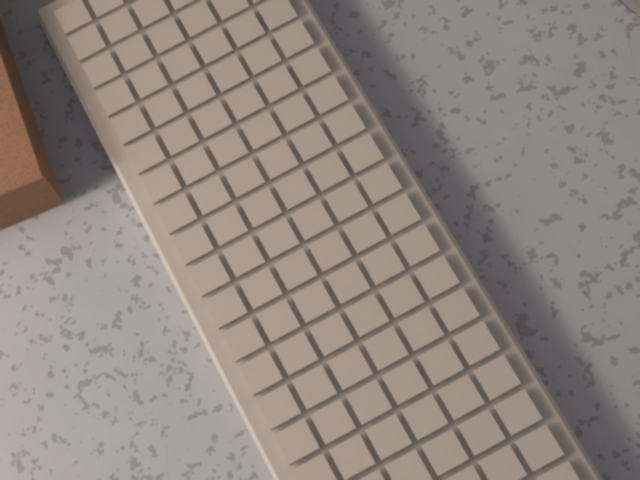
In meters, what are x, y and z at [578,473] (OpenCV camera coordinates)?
(0.115, 0.104, 0.655)

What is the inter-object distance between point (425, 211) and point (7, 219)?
214 mm

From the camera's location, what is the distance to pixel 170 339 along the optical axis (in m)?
0.72

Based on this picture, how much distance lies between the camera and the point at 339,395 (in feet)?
2.25

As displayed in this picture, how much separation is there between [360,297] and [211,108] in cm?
12.9

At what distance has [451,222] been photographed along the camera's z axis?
2.377ft

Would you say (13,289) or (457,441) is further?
(13,289)

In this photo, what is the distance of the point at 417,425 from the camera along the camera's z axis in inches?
26.42

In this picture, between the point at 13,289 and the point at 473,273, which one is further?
the point at 13,289

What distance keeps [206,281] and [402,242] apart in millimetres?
97

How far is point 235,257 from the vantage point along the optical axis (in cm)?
71.5

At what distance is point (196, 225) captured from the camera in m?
0.72

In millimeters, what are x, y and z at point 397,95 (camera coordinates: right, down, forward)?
(40, -74, 755)

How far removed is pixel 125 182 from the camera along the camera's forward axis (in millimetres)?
743

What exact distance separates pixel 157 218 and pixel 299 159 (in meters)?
0.08

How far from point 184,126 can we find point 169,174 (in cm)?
2.7

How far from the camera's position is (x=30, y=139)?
0.74 m

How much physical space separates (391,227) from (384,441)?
0.11 meters

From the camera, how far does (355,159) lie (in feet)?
2.38

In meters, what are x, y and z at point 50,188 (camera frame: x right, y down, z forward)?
(-0.136, -0.026, 0.740)
